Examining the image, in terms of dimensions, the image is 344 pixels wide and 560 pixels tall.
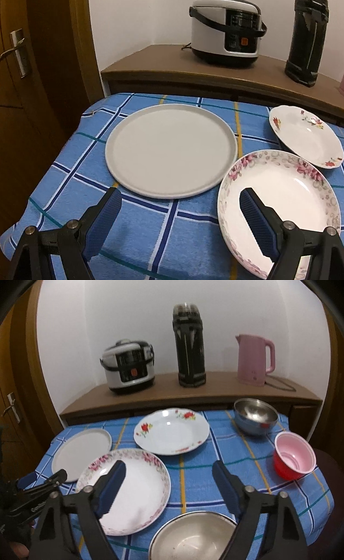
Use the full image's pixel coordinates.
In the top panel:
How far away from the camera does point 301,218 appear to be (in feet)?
0.49

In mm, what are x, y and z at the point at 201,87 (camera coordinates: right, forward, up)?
(71, 394, 129)

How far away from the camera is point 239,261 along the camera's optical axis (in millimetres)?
107

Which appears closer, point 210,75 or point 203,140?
point 203,140

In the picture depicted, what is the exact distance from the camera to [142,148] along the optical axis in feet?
0.83

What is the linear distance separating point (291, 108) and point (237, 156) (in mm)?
192

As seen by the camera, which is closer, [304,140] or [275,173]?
[275,173]

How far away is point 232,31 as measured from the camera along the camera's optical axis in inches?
13.10

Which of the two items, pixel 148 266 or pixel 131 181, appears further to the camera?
pixel 131 181

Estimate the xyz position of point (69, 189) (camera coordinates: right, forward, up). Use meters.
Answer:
(-0.145, 0.199, -0.068)

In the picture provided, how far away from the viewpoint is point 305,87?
1.169 ft

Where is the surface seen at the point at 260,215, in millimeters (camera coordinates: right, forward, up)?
(48, 76, -41)

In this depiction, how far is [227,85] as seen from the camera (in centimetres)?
36.4

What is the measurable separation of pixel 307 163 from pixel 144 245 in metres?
0.24

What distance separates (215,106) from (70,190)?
305 millimetres

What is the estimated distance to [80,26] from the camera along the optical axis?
0.29 m

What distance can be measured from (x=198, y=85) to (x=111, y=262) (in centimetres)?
39.1

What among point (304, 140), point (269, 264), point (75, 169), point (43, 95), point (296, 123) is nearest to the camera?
point (269, 264)

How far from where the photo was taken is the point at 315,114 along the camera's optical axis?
323 millimetres

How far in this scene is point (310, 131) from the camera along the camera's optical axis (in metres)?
0.27

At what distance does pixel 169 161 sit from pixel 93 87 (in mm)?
325

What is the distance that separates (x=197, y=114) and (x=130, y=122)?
12.5cm

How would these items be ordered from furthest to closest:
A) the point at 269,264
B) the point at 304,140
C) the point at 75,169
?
the point at 304,140
the point at 75,169
the point at 269,264
